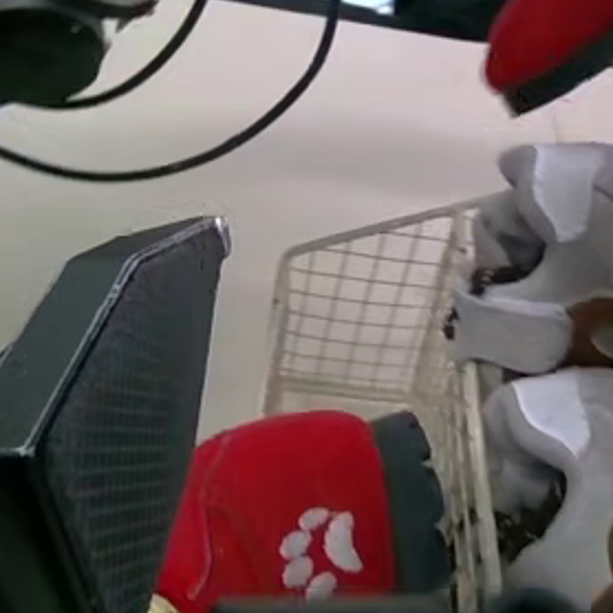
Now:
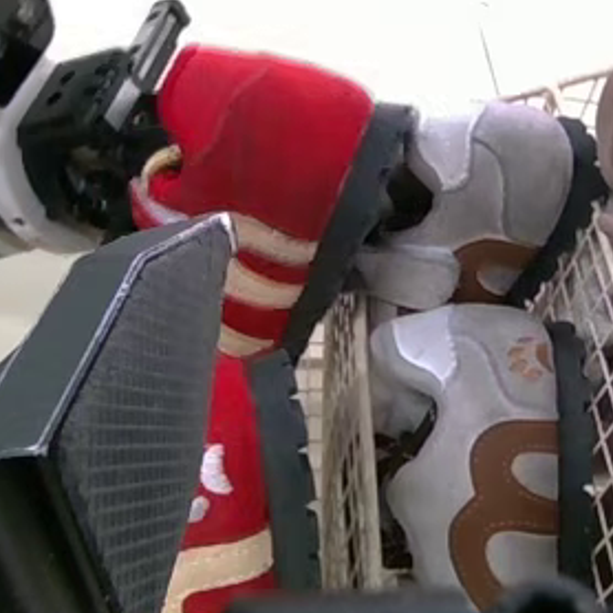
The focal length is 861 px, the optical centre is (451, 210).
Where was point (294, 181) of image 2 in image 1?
moved
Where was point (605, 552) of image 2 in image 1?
out of view
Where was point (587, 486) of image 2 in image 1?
out of view
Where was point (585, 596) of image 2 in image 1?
on the gripper
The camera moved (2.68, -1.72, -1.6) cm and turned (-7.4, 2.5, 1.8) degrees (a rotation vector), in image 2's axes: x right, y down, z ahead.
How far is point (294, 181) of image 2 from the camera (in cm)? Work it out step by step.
Same point in image 1: it moved, so can't triangulate
Depth ≈ 24.4 cm
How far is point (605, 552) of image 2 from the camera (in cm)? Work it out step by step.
Same point in image 1: out of view, so can't triangulate
Depth ≈ 25.5 cm
